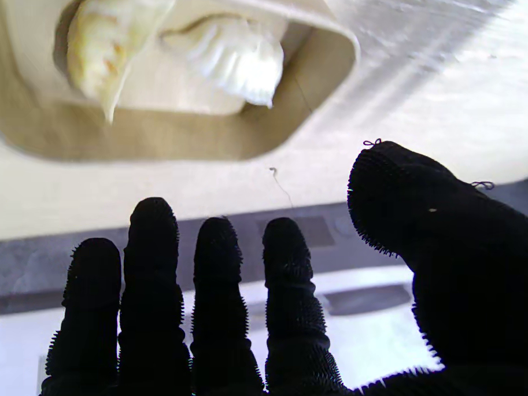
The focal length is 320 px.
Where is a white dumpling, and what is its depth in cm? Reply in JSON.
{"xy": [229, 48], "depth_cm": 17.1}
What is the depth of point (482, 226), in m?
0.050
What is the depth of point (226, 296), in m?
0.108
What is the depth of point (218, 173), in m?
0.339
